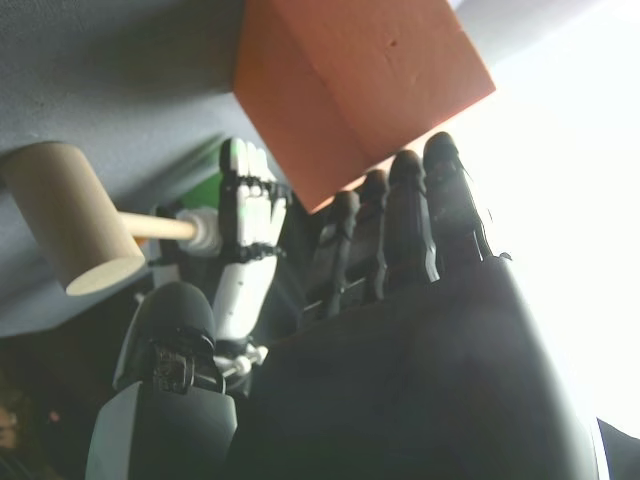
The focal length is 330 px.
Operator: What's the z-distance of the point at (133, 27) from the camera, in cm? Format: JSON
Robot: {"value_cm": 13.8}
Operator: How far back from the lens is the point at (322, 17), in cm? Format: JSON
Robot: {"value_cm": 15.4}
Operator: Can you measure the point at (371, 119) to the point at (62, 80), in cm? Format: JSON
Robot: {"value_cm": 13.7}
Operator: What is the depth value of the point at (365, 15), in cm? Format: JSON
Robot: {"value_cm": 15.8}
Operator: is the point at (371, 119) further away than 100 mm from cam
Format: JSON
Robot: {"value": true}
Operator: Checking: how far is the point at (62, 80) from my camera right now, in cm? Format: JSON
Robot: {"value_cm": 13.9}
